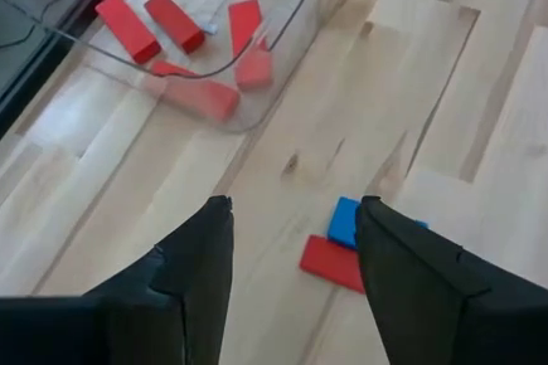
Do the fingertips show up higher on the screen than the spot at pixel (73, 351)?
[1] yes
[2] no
1
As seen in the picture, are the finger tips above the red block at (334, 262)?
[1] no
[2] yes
2
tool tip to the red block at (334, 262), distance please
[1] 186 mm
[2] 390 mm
1
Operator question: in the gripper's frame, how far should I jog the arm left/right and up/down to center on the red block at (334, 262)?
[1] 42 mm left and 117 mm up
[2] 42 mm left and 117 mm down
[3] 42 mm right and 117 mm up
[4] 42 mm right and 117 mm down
4
